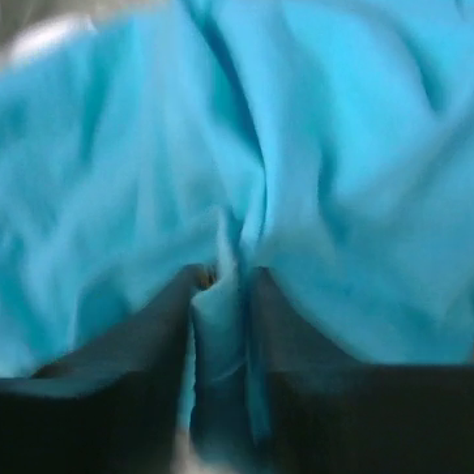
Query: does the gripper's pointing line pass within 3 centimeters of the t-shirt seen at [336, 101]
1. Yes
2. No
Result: 2.
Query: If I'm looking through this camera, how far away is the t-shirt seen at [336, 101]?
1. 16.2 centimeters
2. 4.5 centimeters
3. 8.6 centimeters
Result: 1.
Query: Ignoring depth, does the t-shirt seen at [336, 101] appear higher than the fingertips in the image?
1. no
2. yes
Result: 2.
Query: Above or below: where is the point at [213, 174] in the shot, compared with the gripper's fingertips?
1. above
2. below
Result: 1.
